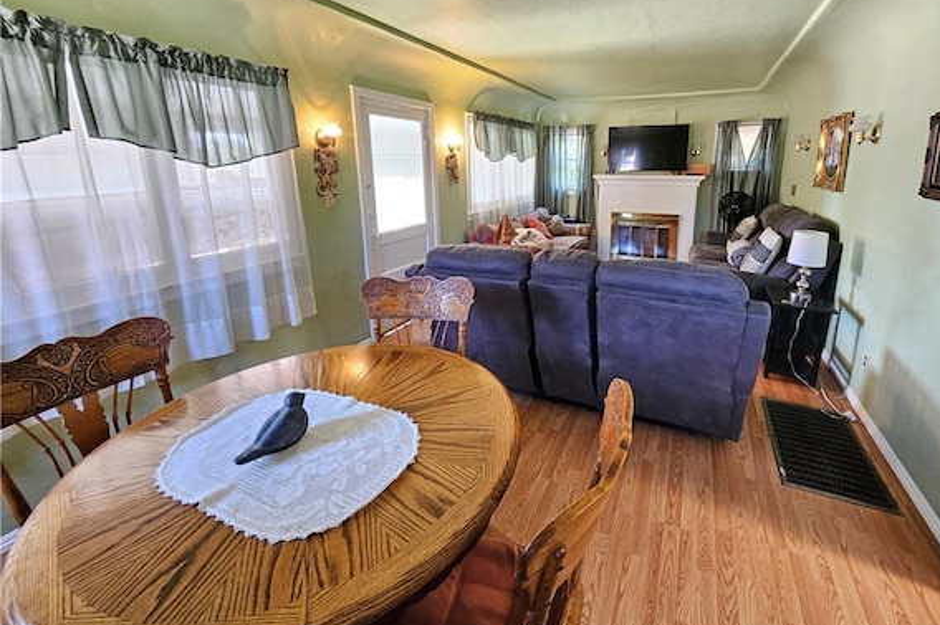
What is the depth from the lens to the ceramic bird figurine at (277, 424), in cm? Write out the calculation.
Opposite edges: (301, 391), (241, 465)
True span parallel to the image plane ~ 22.7 cm
Span in the image = sqrt((301 - 241)**2 + (465 - 391)**2) = 95 px
Focal length ~ 480 px
Distance = focal length * true span / span in the image = 480 * 22.7 / 95 = 114.7 cm
